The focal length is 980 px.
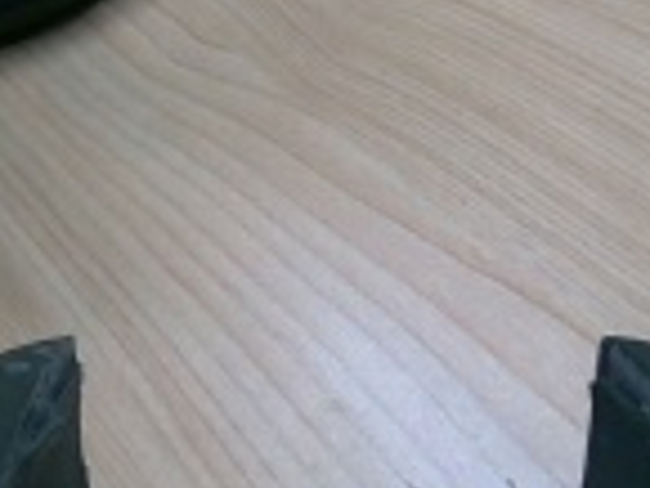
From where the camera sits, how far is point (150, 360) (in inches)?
8.42

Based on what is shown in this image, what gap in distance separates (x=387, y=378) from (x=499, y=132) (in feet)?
0.233

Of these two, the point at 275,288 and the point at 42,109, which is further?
the point at 42,109

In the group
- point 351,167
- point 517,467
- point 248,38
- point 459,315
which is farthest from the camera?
point 248,38

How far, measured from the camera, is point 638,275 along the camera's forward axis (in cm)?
20.2

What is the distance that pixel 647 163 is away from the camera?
221mm

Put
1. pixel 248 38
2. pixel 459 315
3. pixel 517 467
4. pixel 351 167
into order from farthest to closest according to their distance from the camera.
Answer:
1. pixel 248 38
2. pixel 351 167
3. pixel 459 315
4. pixel 517 467

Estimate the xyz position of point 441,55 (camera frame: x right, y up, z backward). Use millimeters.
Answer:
(29, 47, -257)

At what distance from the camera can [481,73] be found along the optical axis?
250 mm

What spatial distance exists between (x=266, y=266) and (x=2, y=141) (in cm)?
9.9

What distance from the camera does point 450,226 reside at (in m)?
0.221

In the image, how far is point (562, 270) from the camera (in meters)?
0.207

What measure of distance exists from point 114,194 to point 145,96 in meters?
0.036

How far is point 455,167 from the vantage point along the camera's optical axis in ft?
0.760

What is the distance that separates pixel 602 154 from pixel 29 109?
15.8 cm

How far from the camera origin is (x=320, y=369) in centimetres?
20.3

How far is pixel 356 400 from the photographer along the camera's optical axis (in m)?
0.196

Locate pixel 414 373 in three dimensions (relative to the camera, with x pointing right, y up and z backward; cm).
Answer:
(1.8, -2.7, -19.8)

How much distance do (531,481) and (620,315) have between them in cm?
4.1

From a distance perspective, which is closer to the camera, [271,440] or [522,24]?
[271,440]

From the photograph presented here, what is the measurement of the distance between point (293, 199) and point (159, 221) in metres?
0.034

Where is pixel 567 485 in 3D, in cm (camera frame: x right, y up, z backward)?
(4.4, -4.4, -17.6)

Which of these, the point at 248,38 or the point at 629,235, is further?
the point at 248,38
